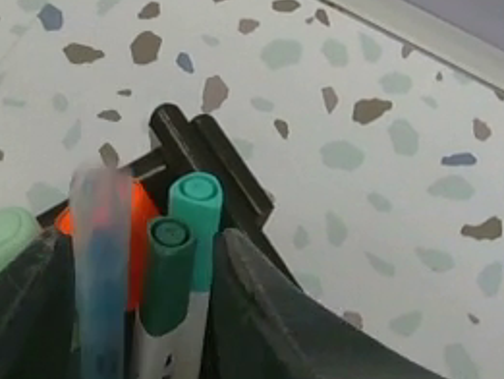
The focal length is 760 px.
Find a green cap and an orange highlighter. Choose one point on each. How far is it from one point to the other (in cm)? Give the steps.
Green cap: at (172, 246), depth ≈ 16.8 cm
Orange highlighter: at (145, 211), depth ≈ 18.3 cm
Difference in the image plane ≈ 0.9 cm
Depth difference = 18.3 − 16.8 = 1.5 cm
Straight-line distance = √(difference in the image plane² + depth difference²) = √(0.9² + 1.5²) = 1.7 cm
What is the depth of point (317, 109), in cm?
36.0
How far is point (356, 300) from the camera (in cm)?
32.7
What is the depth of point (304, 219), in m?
0.340
